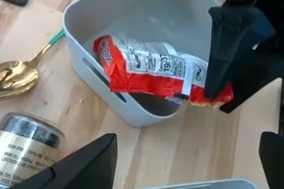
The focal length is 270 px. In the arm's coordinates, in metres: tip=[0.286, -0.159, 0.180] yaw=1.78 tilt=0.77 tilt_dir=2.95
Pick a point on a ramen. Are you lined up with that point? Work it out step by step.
Ramen: at (155, 73)
Where the gripper would land if lowered vertically: (111, 173)
Offset right in the image ≈ 0.014 m
Offset up in the image ≈ 0.072 m
Image right, in the arm's axes = (cos(yaw), sin(yaw)) = (cos(1.78), sin(1.78)) = (-0.208, 0.978)
Image up, in the arm's axes = (-sin(yaw), cos(yaw)) = (-0.978, -0.208)
Move = offset right * image right + offset up * image up = 0.014 * (-0.208, 0.978) + 0.072 * (-0.978, -0.208) = (-0.073, -0.001) m
New position = tip + move = (0.286, -0.159) + (-0.073, -0.001) = (0.213, -0.160) m
Length of the move = sqrt((-0.073)^2 + (-0.001)^2) = 0.073 m
Lined up (within 0.02 m)? 0.073 >= 0.02, so no
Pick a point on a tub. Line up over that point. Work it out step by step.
Tub: at (146, 13)
Where the gripper would land if lowered vertically: (111, 173)
Offset right in the image ≈ 0.034 m
Offset up in the image ≈ 0.207 m
Image right, in the arm's axes = (cos(yaw), sin(yaw)) = (cos(1.78), sin(1.78)) = (-0.208, 0.978)
Image up, in the arm's axes = (-sin(yaw), cos(yaw)) = (-0.978, -0.208)
Move = offset right * image right + offset up * image up = 0.034 * (-0.208, 0.978) + 0.207 * (-0.978, -0.208) = (-0.210, -0.010) m
New position = tip + move = (0.286, -0.159) + (-0.210, -0.010) = (0.076, -0.169) m
Length of the move = sqrt((-0.210)^2 + (-0.010)^2) = 0.210 m
Lined up already (within 0.02 m)? 0.210 >= 0.02, so no
